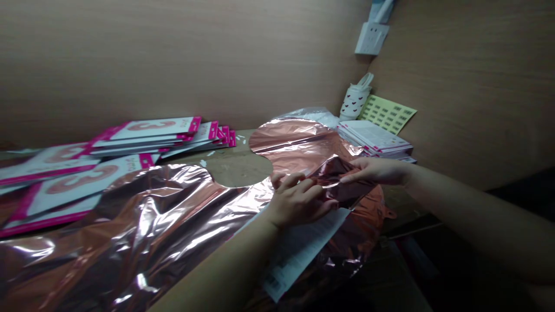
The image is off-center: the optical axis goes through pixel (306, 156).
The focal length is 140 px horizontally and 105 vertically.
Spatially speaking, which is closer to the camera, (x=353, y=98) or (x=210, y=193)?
(x=210, y=193)

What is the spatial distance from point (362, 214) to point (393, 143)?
317mm

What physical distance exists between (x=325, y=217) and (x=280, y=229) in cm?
8.0

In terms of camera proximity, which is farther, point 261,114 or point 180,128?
point 261,114

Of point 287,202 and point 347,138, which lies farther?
point 347,138

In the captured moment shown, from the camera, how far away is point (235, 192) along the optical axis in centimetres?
32.8

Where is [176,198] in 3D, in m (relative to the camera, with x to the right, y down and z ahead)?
(-0.280, 0.121, 0.299)

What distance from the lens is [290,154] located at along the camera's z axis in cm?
46.9

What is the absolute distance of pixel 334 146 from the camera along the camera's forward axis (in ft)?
1.668

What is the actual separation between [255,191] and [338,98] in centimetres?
59.1

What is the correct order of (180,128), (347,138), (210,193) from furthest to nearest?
1. (347,138)
2. (180,128)
3. (210,193)

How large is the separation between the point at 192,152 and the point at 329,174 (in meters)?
0.445

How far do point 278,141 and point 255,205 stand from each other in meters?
0.287

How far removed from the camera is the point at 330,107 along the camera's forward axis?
631 mm

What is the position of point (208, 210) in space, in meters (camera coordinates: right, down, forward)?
(-0.204, 0.152, 0.290)

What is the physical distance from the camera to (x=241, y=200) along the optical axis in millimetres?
315

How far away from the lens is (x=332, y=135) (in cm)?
54.1

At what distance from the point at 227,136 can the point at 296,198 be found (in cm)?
41.2

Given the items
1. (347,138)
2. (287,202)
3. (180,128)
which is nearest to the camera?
(287,202)

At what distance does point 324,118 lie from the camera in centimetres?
56.6

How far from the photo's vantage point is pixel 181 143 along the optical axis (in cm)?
40.0

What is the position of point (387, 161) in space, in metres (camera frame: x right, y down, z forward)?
(0.135, 0.012, 0.234)

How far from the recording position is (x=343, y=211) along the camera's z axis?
24.6 cm
